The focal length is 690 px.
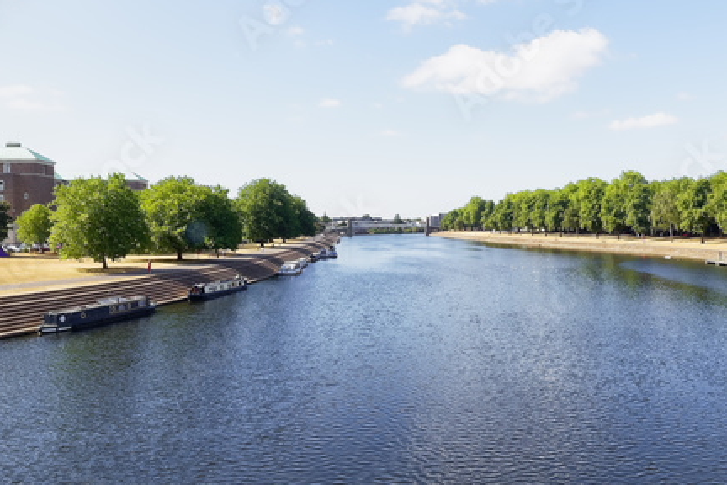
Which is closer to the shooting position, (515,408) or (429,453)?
(429,453)

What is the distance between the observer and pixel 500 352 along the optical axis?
167 feet

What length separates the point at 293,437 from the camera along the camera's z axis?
3162 centimetres

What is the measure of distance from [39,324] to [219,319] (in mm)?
16400

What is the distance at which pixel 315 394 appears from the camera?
3943 centimetres

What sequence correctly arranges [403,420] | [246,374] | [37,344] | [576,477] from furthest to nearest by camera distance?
1. [37,344]
2. [246,374]
3. [403,420]
4. [576,477]

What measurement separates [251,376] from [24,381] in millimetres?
13664

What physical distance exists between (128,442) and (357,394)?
1253cm

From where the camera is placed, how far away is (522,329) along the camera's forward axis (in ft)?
205

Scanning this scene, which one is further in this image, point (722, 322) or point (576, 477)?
point (722, 322)

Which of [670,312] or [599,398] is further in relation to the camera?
[670,312]

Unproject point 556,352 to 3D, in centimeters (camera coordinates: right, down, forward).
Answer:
(1472, 855, 5035)

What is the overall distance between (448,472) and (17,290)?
64.2 m

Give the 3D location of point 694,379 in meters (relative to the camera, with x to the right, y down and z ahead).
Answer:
(20.47, 8.60, 40.09)

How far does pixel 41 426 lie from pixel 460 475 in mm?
20888

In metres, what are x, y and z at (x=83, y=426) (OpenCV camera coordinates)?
(-13.27, 9.10, 34.30)

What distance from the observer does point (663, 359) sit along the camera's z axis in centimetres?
4639

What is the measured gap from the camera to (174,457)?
29415 mm

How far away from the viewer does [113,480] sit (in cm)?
2692

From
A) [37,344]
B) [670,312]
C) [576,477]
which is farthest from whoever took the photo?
[670,312]

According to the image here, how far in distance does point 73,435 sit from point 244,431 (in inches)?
306

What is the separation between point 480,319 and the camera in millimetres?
69672

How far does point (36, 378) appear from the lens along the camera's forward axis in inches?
1792
